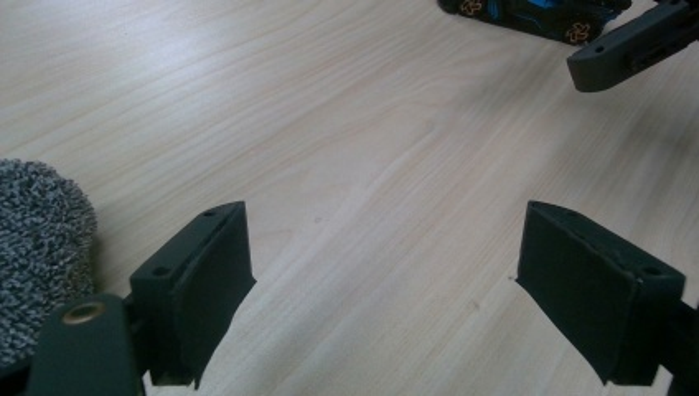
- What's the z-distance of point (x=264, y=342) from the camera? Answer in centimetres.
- The camera is 15.0 cm from point (x=264, y=342).
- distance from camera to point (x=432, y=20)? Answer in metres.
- It's 0.292 m away.
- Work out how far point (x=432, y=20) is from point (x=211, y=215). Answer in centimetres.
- It comes to 27.2 cm.
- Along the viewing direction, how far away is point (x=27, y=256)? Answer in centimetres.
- The depth is 12.0 cm.
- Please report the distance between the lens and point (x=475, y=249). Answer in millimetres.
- Its depth is about 185 mm.
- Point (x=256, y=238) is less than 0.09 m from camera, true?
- No
